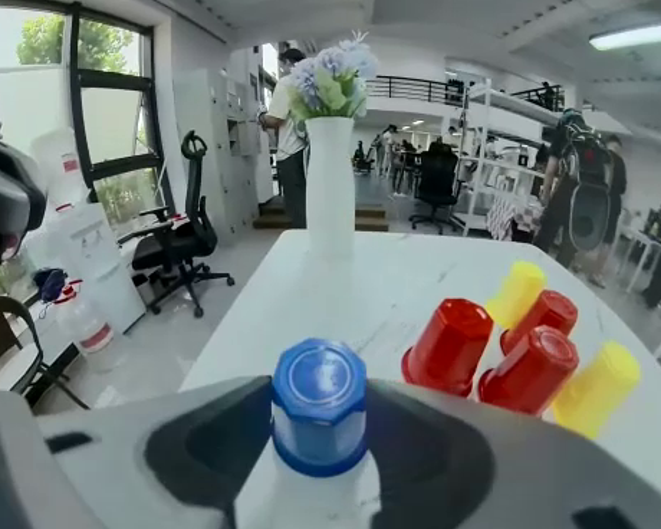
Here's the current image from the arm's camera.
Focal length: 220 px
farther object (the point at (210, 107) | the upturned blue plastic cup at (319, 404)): the point at (210, 107)
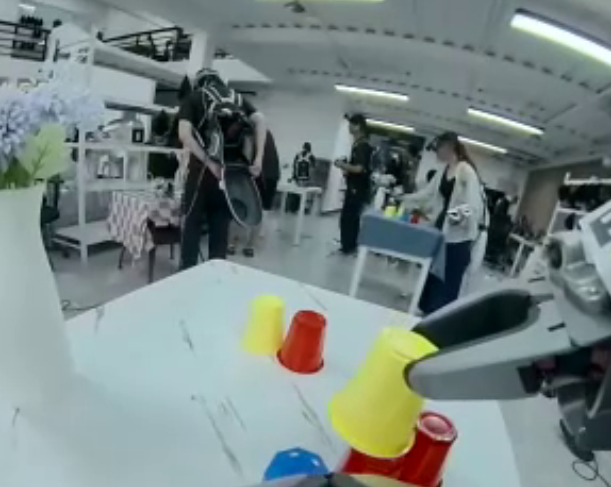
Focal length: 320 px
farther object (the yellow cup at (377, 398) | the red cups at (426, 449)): the red cups
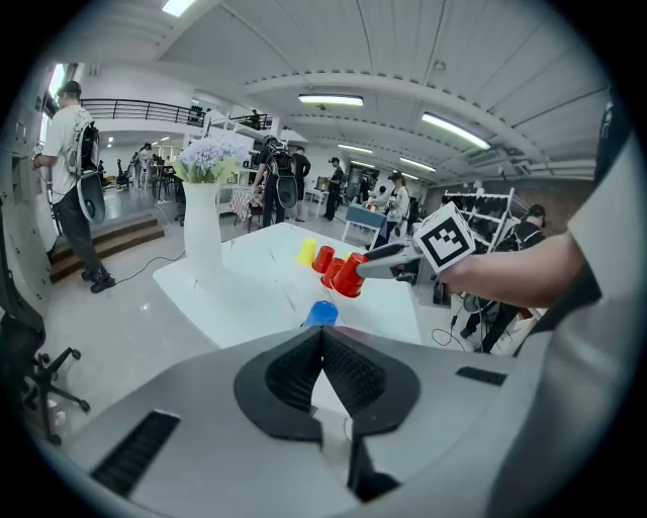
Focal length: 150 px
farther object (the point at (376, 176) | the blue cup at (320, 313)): the point at (376, 176)
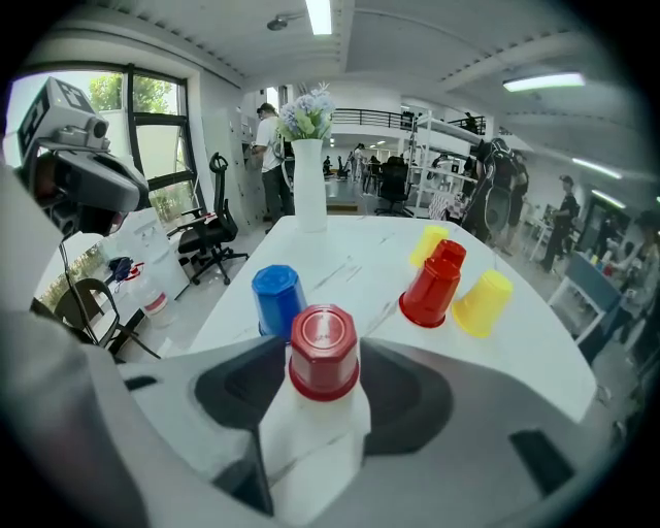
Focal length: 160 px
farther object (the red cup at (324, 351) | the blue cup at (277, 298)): the blue cup
